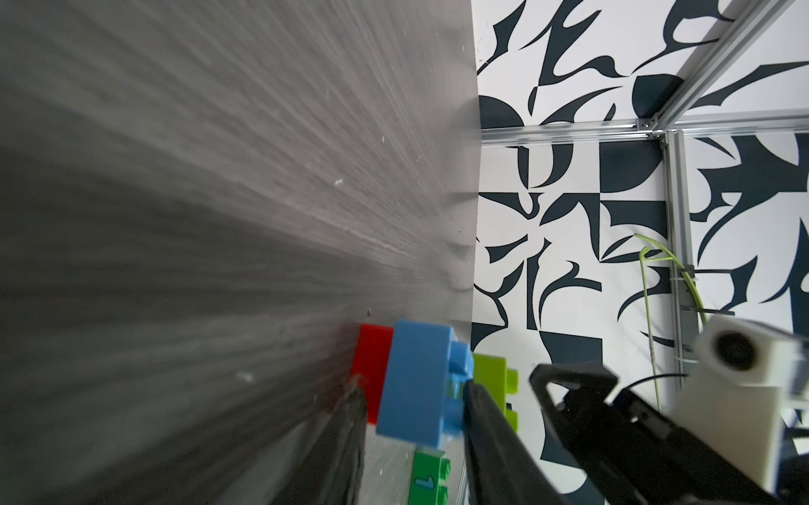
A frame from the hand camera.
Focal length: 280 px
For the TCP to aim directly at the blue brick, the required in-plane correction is 1 mm to the right and 14 mm up.
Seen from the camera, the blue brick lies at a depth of 85 mm.
